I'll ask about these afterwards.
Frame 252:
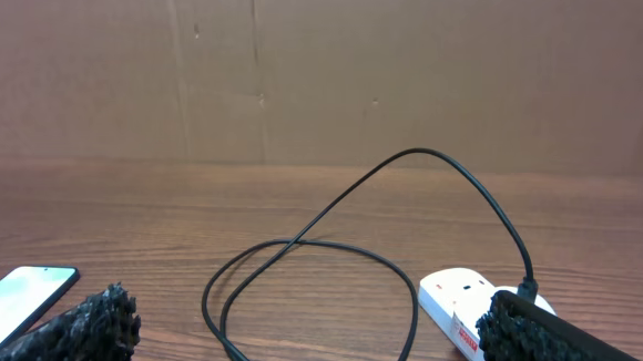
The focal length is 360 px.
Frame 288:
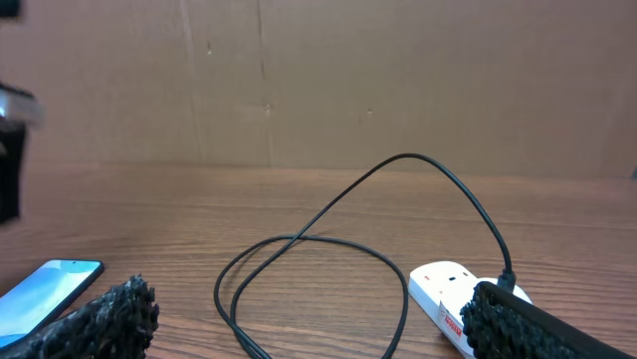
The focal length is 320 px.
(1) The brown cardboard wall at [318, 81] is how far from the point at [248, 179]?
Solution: ~223 mm
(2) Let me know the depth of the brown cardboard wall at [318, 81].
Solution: ~580 mm
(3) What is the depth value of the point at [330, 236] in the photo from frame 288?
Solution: ~438 mm
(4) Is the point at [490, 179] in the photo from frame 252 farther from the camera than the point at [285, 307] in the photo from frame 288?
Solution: Yes
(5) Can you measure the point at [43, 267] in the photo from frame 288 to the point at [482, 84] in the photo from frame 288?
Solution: ~682 mm
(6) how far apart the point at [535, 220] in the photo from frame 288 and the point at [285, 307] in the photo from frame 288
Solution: ~377 mm
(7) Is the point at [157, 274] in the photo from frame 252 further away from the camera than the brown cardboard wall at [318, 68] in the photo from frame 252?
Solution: No
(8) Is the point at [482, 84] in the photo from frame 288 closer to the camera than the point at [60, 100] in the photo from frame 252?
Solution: Yes
